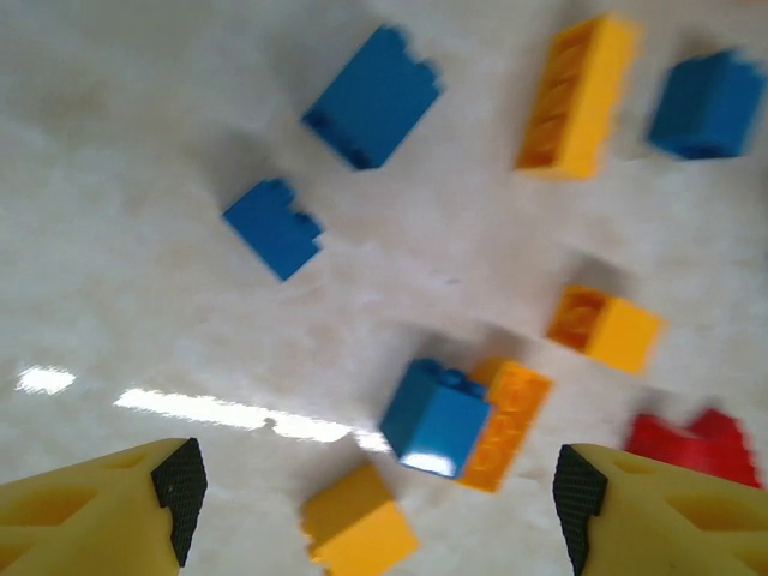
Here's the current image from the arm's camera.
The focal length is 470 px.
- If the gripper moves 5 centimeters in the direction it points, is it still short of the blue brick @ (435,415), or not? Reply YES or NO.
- YES
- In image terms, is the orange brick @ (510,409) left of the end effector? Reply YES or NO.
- NO
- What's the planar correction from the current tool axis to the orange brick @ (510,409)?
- Right by 6 centimeters / down by 8 centimeters
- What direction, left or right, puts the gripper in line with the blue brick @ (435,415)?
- Right
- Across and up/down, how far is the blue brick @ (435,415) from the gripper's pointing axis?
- Right by 2 centimeters / down by 6 centimeters
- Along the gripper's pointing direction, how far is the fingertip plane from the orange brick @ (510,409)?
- 11 centimeters
